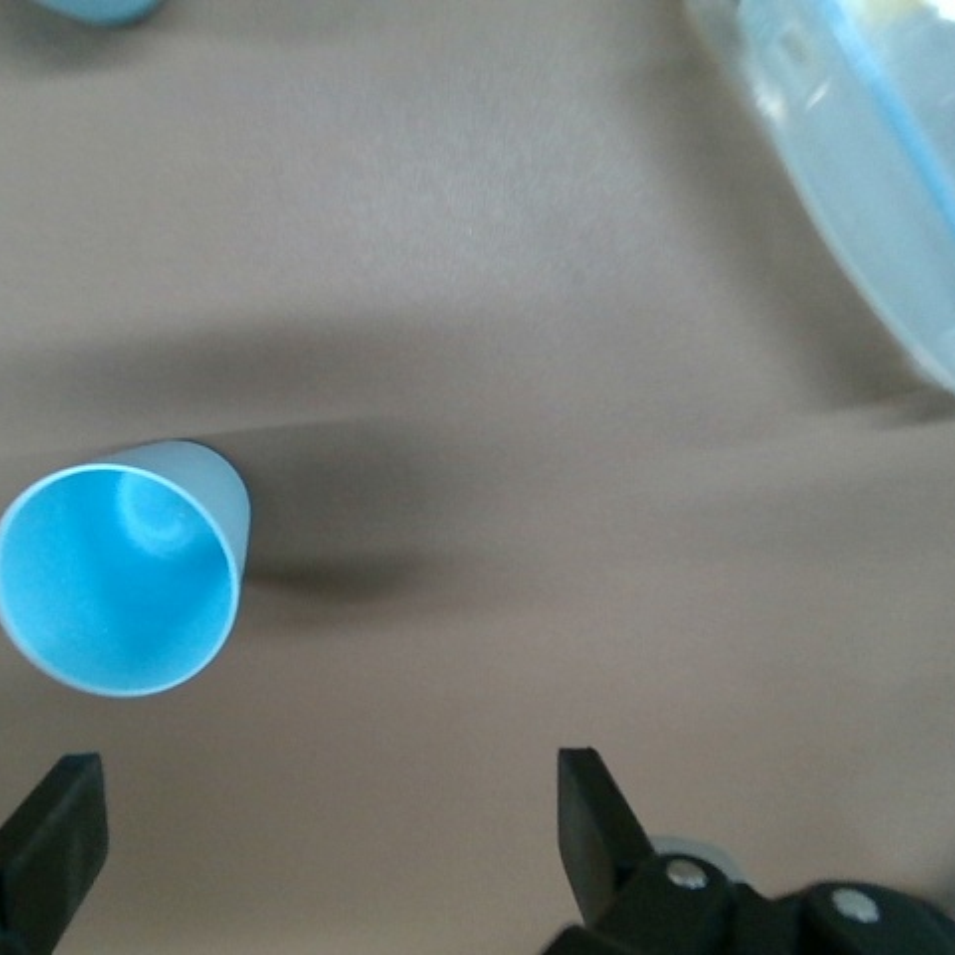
Query: From the jaws, how far left or right is the cup at x=116, y=556?
Result: left 0.095 meters
Query: Identify whether the end effector should move up or down in the wrist image to point at the cup at x=116, y=556.
Result: up
Query: Along the tool's pointing axis, how far past the tip is the cup at x=116, y=556?
Result: 0.146 meters
